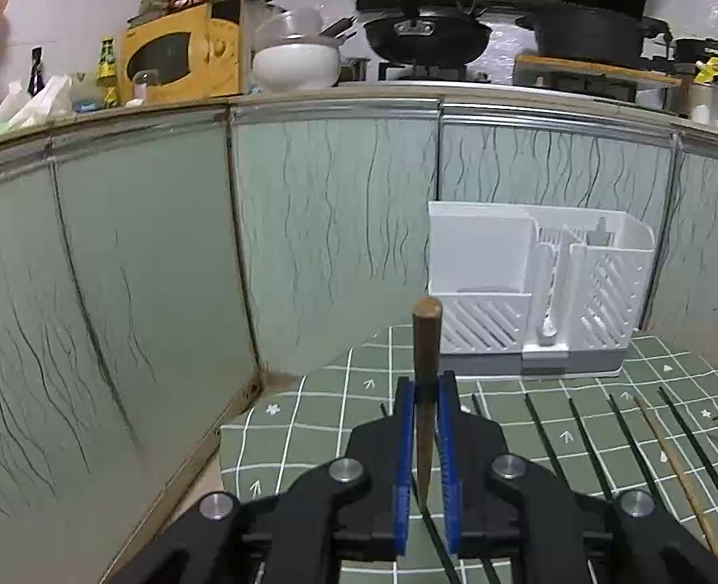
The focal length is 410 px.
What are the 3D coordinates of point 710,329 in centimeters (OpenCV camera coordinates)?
(74.7, 8.5, 64.8)

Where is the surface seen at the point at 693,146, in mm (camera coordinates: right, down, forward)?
(594, -271, 530)

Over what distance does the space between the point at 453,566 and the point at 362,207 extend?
0.674 m

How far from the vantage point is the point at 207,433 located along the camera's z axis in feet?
2.866

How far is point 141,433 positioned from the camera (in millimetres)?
661

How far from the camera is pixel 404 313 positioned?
0.880m

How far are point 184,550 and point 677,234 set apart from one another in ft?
2.782

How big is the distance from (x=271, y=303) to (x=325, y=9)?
3.271 ft

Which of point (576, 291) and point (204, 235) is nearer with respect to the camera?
point (576, 291)

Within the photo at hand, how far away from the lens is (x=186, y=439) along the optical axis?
795mm

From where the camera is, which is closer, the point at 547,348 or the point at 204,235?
the point at 547,348

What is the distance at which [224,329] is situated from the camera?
92.8 centimetres

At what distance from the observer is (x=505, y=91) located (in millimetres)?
636

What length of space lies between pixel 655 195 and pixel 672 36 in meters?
0.787

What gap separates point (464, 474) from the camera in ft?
0.237

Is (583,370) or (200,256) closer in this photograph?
(583,370)

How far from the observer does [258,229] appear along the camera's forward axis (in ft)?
2.962

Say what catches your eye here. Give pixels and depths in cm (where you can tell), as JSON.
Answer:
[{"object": "brown wooden chopstick", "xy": [426, 355]}, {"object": "white utensil holder", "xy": [537, 288], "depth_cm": 39.1}, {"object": "light wooden chopstick", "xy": [677, 469], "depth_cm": 27.7}]
